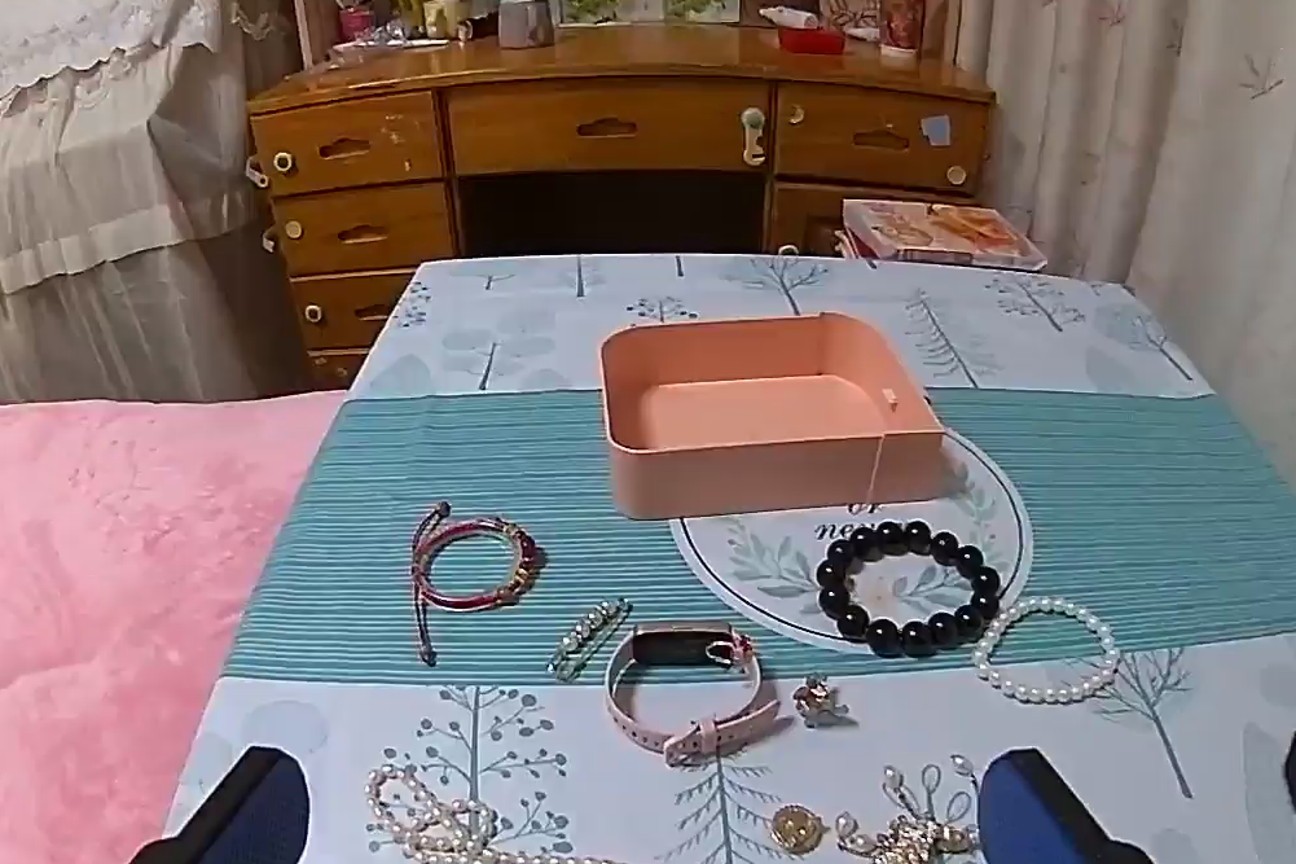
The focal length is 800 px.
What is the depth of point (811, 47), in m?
1.115
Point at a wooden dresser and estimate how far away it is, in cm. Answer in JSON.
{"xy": [368, 158], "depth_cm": 112.0}
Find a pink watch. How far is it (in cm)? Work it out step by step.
Position in the image: (655, 644)
Endpoints: (656, 624), (716, 755)
Apparent size = sqrt((716 - 656)^2 + (755 - 624)^2) = 144 px
Actual size ≈ 6.2 cm
Depth = focal length * actual size / apparent size = 800 * 6.2 / 144 = 34.4 cm
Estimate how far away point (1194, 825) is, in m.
0.272
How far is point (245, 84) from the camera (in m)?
1.128
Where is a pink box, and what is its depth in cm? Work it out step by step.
Position in the image: (720, 416)
Endpoints: (605, 425), (926, 402)
Apparent size = sqrt((926 - 605)^2 + (425 - 402)^2) = 322 px
Actual size ≈ 18.7 cm
Depth = focal length * actual size / apparent size = 800 * 18.7 / 322 = 46.5 cm
